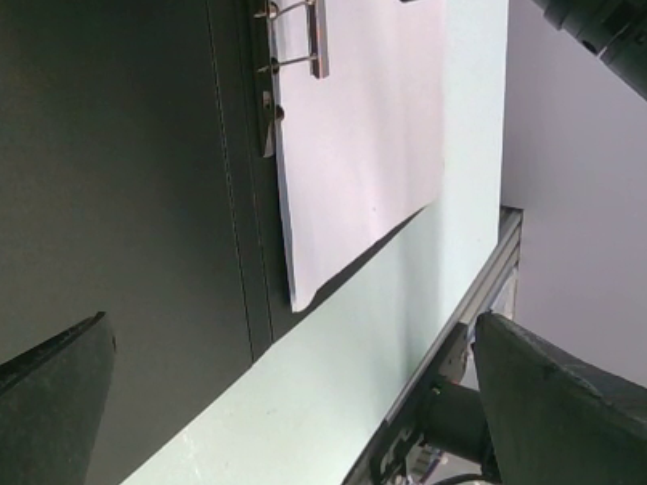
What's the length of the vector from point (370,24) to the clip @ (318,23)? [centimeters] 5.9
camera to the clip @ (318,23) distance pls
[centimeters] 32.6
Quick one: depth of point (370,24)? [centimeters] 37.4
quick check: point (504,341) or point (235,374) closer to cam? point (504,341)
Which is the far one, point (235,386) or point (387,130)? point (387,130)
